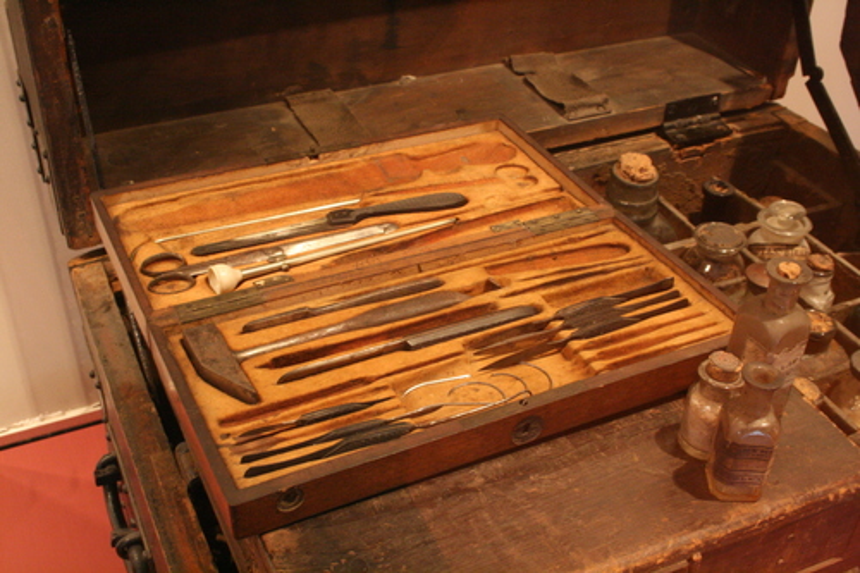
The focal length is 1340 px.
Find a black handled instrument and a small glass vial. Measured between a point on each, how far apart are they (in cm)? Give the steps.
Black handled instrument: pixel (336, 221), depth ≈ 100.8 cm
Small glass vial: pixel (745, 437), depth ≈ 79.7 cm
Offset in the image plane ≈ 29.4 cm
Depth offset = 100.8 − 79.7 = 21.1 cm
Straight-line distance = √(offset in the image plane² + depth offset²) = √(29.4² + 21.1²) = 36.2 cm
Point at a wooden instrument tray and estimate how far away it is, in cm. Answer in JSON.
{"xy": [399, 343], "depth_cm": 89.3}
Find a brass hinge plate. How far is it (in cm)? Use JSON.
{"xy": [552, 222], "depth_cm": 99.6}
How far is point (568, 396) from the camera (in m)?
0.836
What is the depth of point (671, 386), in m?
0.878
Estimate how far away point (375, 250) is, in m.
0.987
